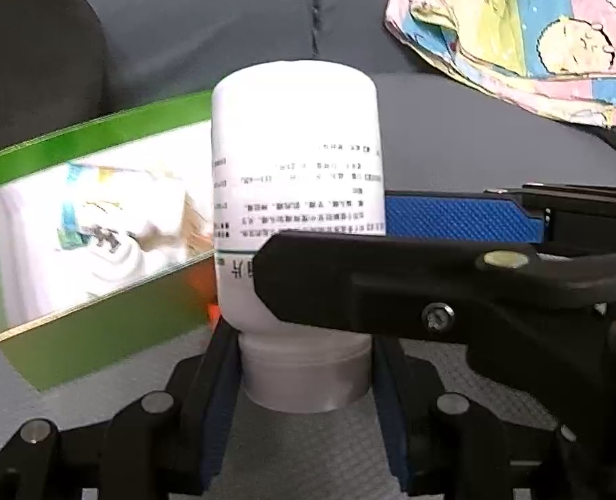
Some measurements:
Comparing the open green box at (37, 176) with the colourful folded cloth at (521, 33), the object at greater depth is the colourful folded cloth.
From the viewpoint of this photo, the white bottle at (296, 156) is 91 millimetres away.
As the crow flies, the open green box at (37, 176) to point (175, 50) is 270 millimetres.
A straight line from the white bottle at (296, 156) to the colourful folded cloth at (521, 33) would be 805 millimetres long.
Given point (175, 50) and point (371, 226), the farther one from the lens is point (175, 50).
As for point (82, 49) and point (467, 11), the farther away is point (467, 11).
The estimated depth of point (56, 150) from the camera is 298 millimetres.
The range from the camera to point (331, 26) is 564 millimetres.
